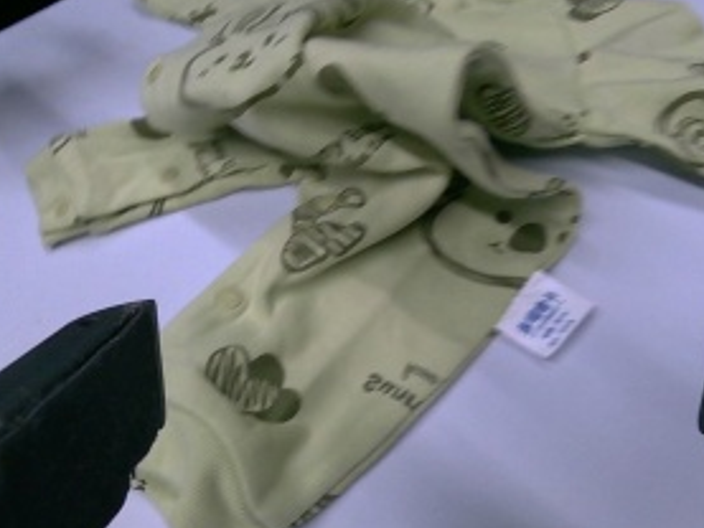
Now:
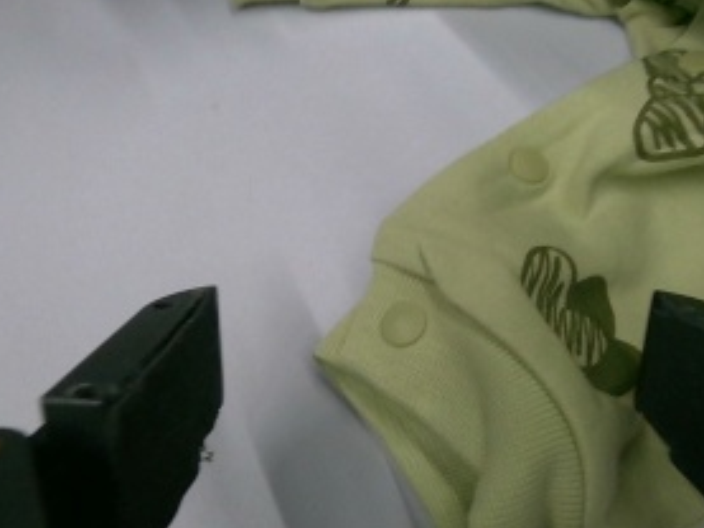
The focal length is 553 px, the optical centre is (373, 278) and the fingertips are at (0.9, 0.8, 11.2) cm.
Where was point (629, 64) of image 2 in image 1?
[286, 216]
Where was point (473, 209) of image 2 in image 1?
[187, 337]
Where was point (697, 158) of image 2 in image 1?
[325, 262]
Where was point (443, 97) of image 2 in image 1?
[188, 268]
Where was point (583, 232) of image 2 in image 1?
[265, 328]
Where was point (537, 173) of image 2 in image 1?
[236, 301]
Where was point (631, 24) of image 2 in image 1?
[299, 185]
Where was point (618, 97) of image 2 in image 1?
[276, 239]
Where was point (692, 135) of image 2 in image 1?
[316, 250]
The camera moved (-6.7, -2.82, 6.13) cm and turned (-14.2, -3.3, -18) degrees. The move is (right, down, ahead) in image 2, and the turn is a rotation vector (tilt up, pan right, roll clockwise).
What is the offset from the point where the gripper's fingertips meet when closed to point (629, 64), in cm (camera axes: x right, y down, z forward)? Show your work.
In image 1: (286, 216)
Lens distortion: small
With the camera's turn undone = (286, 216) rotated by (14.2, 3.3, 18) degrees = (360, 52)
Parallax in x = 360 - 629 = -269 px
Pixels from centre = 360 - 373 = -13 px
Depth = (focal length * move right - pixels from centre * move ahead) / parallax = (553 * (-6.7) - (-13) * 6.13) / (-269) = (-3705.1 - (-79.69)) / (-269) = -3625.41 / (-269) = 13.5 cm
Right of the camera = (x - centre x) * depth / focal length = (629 - 373) * 13.5 / 553 = 6.2 cm
Down from the camera = (y - centre y) * depth / focal length = (64 - 278) * 13.5 / 553 = -5.2 cm
From the fingertips = (right, down, depth) - fingertips = (6.2, -5.2, 13.5) - (0.9, 0.8, 11.2) = (5.3, -6.0, 2.3) cm
Would the fingertips close on that exact spot? no
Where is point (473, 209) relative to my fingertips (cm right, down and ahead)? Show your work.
In image 1: (187, 337)
Lens distortion: small
With the camera's turn undone = (187, 337) rotated by (14.2, 3.3, 18) degrees = (231, 146)
Parallax in x = 231 - 473 = -242 px
Pixels from centre = 231 - 373 = -142 px
Depth = (focal length * move right - pixels from centre * move ahead) / parallax = (553 * (-6.7) - (-142) * 6.13) / (-242) = (-3705.1 - (-870.46)) / (-242) = -2834.64 / (-242) = 11.7 cm
Right of the camera = (x - centre x) * depth / focal length = (473 - 373) * 11.7 / 553 = 2.1 cm
Down from the camera = (y - centre y) * depth / focal length = (209 - 278) * 11.7 / 553 = -1.5 cm
From the fingertips = (right, down, depth) - fingertips = (2.1, -1.5, 11.7) - (0.9, 0.8, 11.2) = (1.2, -2.3, 0.5) cm
Would the fingertips close on that exact spot? no
